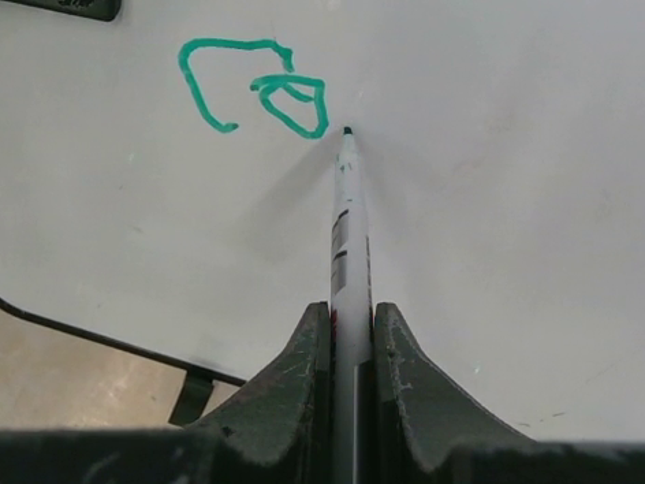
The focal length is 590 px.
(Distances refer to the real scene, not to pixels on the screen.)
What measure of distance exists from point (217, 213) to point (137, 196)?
0.029 meters

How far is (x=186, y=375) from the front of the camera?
0.913 feet

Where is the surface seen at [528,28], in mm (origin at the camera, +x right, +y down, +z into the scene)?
(56, -58, 155)

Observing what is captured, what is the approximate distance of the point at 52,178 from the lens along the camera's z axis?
213 mm

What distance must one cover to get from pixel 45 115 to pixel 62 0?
0.045 metres

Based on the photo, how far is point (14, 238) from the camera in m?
0.234

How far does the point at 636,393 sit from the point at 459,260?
0.377 feet

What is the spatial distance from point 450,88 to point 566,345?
5.03 inches

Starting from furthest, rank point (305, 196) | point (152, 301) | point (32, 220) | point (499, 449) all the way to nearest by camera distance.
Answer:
point (152, 301)
point (32, 220)
point (305, 196)
point (499, 449)

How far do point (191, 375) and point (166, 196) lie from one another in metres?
0.102

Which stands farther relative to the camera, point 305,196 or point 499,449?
point 305,196

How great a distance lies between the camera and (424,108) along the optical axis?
17.6 cm

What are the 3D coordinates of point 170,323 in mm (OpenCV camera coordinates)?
(-64, 34, 258)

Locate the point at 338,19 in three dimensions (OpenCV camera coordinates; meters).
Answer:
(0.005, -0.061, 0.161)

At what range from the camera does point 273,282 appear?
0.234 m

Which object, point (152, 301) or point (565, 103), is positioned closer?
point (565, 103)

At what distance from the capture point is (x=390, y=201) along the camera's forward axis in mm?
200

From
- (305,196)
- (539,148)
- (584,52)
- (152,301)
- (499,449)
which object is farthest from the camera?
(152,301)

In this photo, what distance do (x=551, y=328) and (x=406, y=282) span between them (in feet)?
0.209

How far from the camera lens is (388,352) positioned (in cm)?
10.2

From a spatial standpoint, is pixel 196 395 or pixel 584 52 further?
pixel 196 395

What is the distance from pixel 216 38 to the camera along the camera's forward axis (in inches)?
6.70

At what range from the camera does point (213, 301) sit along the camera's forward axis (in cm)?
24.6
